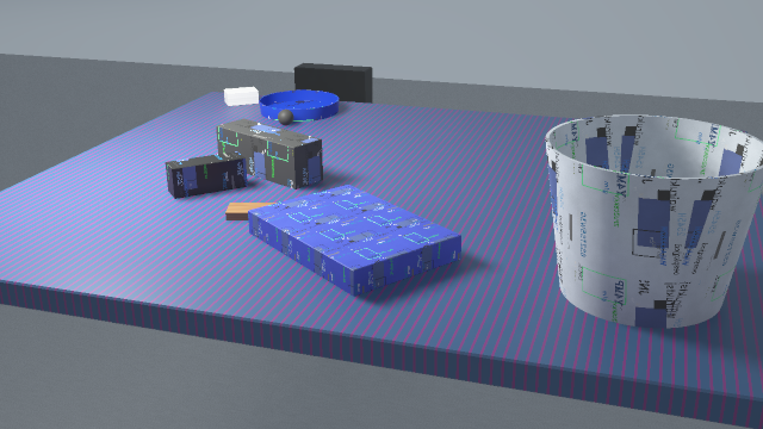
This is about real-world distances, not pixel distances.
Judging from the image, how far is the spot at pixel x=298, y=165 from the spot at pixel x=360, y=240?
263 millimeters

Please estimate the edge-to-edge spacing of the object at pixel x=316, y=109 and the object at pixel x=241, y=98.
29 millimeters

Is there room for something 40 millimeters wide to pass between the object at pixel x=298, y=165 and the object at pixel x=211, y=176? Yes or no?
no

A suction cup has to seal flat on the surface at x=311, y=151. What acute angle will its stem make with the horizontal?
0 deg

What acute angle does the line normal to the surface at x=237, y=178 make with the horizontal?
0 deg

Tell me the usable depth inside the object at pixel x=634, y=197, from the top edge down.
152 millimeters

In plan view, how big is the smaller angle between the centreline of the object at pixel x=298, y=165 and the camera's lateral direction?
42 deg

